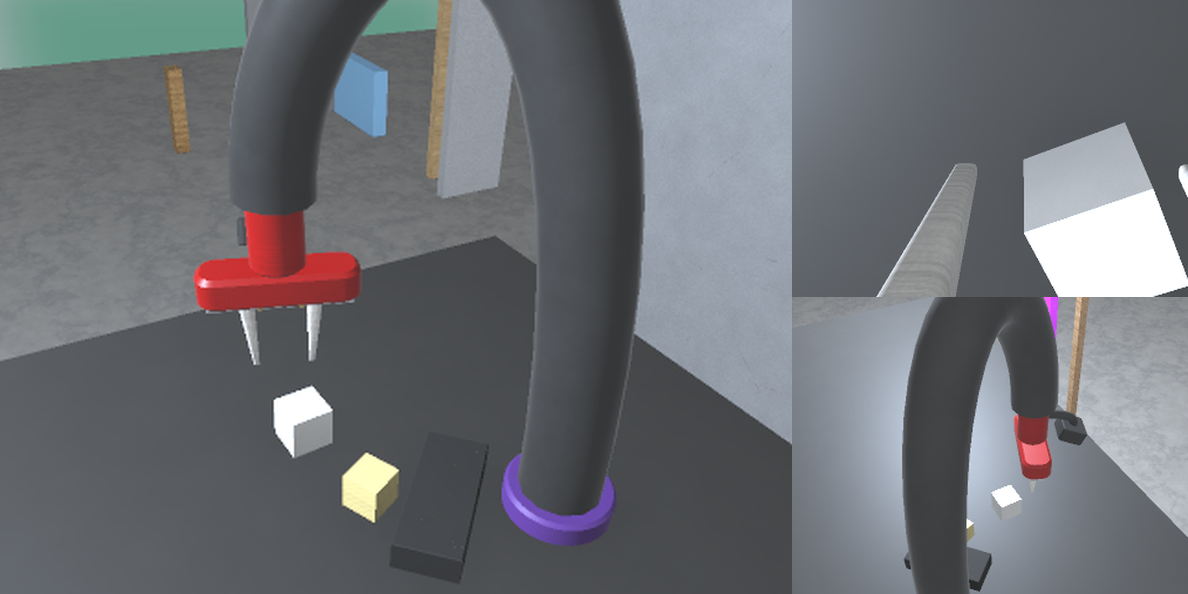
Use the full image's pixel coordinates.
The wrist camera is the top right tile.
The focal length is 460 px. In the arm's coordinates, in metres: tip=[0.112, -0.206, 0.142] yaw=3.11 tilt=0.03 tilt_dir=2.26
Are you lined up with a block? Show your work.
Block: at (1099, 219)
Spot straight below the gripper: (1059, 77)
Error right in the image ≈ 0.009 m
Error up in the image ≈ -0.028 m
Image right, in the arm's axes = (cos(yaw), sin(yaw)) = (cos(3.11), sin(3.11)) = (-1.000, 0.032)
Image up, in the arm's axes = (-sin(yaw), cos(yaw)) = (-0.032, -1.000)
Move = error right × image right + error up × image up = 0.009 × (-1.000, 0.032) + (-0.028) × (-0.032, -1.000) = (-0.008, 0.028) m
Goal = tip + move = (0.112, -0.206) + (-0.008, 0.028) = (0.104, -0.178) m
Length of the move = √((-0.008)² + 0.028²) = 0.029 m
Lined up (within 0.02 m)? 0.029 ≥ 0.02, so no
